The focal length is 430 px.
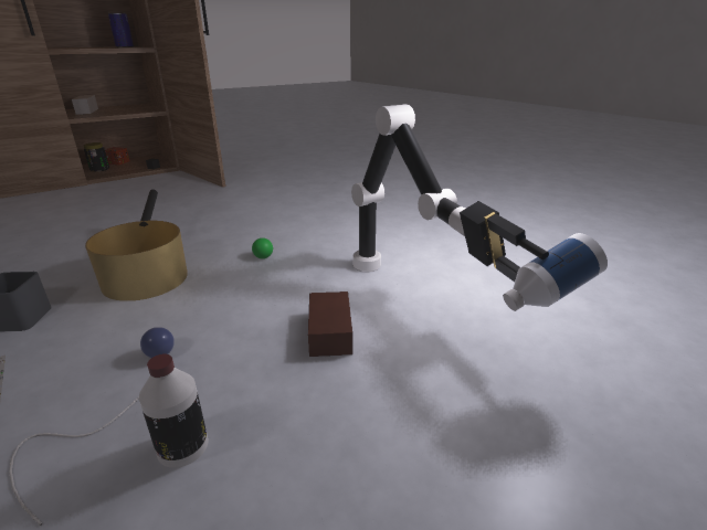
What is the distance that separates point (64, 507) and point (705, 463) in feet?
2.793

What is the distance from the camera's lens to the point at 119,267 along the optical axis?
0.928 meters

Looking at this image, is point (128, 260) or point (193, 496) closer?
point (193, 496)

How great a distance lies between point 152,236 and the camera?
1106 millimetres

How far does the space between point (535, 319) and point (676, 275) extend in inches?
18.01

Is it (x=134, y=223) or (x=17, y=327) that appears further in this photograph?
(x=134, y=223)

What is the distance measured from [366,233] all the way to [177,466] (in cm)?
63.9

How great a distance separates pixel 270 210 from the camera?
4.843 ft

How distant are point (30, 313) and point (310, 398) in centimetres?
62.4

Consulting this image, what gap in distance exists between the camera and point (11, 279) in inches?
35.96

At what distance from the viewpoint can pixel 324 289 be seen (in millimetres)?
1010

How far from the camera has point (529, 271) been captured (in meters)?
0.622

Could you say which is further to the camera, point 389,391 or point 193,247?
point 193,247

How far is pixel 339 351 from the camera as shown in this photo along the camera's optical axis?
2.613 ft

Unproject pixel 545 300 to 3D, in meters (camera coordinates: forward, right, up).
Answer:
(0.617, 0.274, -0.051)

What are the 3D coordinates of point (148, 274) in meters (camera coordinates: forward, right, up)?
(0.955, -0.453, -0.021)

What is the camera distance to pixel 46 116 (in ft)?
5.162
